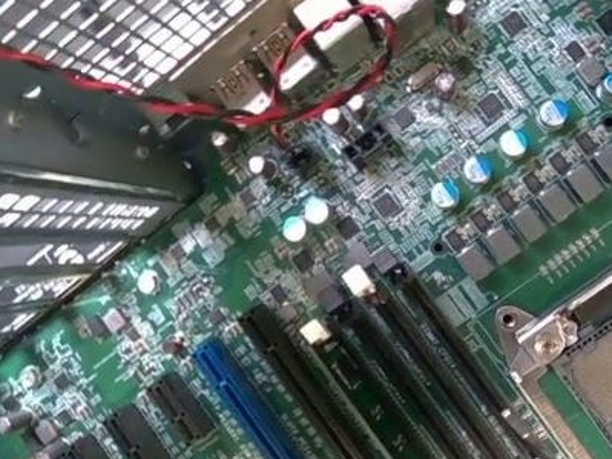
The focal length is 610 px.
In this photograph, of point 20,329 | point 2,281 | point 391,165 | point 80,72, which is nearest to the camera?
point 80,72

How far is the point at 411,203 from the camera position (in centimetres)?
19.9

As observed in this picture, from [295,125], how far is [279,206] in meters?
0.03

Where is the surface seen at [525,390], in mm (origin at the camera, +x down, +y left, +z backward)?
(52, -71, -187)

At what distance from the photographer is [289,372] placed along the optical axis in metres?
0.20

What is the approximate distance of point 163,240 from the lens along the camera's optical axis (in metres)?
0.22

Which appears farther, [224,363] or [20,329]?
[20,329]

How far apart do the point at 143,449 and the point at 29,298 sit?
2.48 inches

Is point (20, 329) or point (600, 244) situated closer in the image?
point (600, 244)

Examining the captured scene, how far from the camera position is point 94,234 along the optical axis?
19.0cm

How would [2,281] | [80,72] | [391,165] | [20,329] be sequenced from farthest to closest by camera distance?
[20,329] → [391,165] → [2,281] → [80,72]

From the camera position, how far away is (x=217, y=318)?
0.701 ft

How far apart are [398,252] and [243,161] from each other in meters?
0.06

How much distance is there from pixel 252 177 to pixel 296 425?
0.287 feet

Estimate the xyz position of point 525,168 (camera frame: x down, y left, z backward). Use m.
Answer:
(-0.020, -0.071, -0.190)

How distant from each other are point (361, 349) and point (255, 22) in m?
0.11

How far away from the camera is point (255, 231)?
0.21m

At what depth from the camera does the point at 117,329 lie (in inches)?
8.73

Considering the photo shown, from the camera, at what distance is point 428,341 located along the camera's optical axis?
19.6 centimetres

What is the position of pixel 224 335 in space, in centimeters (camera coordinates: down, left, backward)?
(3.7, 2.8, -21.4)

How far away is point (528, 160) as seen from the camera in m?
0.19

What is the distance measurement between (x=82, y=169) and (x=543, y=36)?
14.3 centimetres
